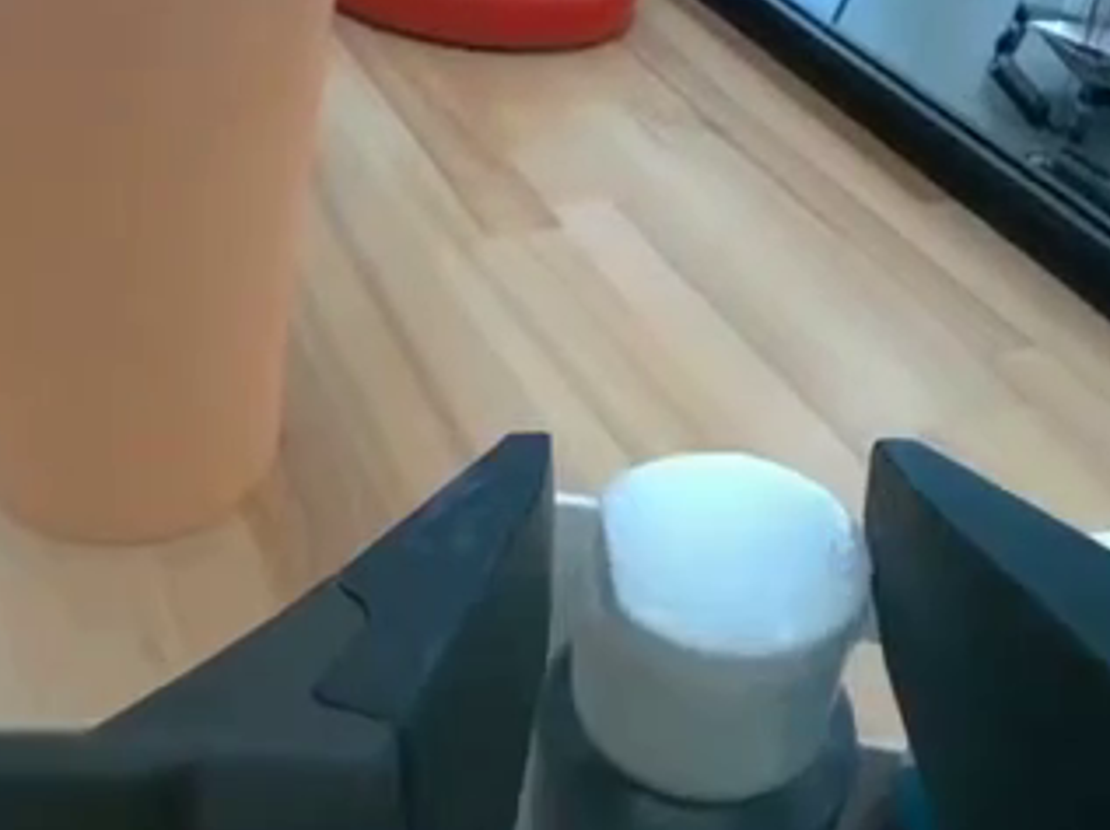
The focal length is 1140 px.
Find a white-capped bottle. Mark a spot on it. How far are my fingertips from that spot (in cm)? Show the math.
Where the fingertips would meet: pixel (731, 563), depth ~ 10.9 cm
White-capped bottle: pixel (716, 607), depth ~ 9.9 cm
Forward = object depth - fingertip depth = 9.9 - 10.9 = -1.0 cm
Right of the fingertips ~ -0.2 cm
Down from the fingertips ~ 0.2 cm
Straight-line distance = sqrt(forward**2 + right**2 + down**2) = sqrt((-1.0)**2 + (-0.2)**2 + 0.2**2) = 1.0 cm
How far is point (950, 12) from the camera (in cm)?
322.0
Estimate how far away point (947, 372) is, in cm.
32.5
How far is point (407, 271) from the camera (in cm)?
31.1
